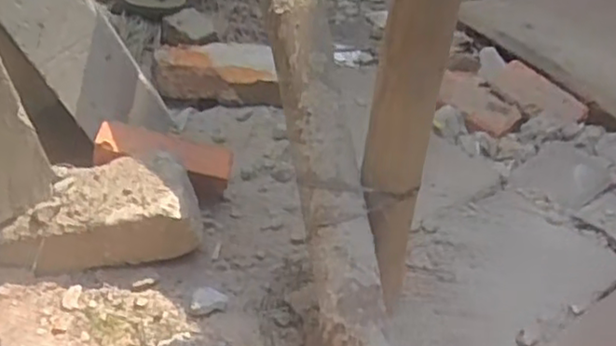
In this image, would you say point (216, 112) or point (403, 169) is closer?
point (403, 169)

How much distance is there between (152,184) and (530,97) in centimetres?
64.8

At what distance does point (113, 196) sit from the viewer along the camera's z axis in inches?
28.12

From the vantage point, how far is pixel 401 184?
597mm

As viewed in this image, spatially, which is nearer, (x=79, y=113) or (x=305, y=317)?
(x=305, y=317)

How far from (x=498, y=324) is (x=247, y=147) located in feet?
1.340

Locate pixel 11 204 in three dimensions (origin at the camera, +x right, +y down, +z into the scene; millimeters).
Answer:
(-303, 32, 701)

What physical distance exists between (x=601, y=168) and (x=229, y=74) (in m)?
0.547

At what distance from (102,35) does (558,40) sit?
80.9 centimetres

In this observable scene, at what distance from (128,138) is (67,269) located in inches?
6.17

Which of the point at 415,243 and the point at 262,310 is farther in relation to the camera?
the point at 415,243

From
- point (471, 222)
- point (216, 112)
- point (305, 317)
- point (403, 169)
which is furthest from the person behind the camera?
point (216, 112)

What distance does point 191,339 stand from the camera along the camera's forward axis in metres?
0.669

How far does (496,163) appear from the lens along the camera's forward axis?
976 mm

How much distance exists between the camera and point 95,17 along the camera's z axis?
803 mm

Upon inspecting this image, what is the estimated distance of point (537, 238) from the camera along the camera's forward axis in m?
0.824

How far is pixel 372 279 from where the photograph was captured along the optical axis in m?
0.586

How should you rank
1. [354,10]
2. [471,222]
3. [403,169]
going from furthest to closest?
[354,10], [471,222], [403,169]

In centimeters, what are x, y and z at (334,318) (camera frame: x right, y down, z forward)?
(2.2, 12.2, 58.0)

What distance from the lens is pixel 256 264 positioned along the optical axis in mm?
757

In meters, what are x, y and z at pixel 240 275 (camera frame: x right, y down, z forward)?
(-0.072, 0.111, 0.743)

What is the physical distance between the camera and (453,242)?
2.615 feet

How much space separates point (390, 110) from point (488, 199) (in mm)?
377
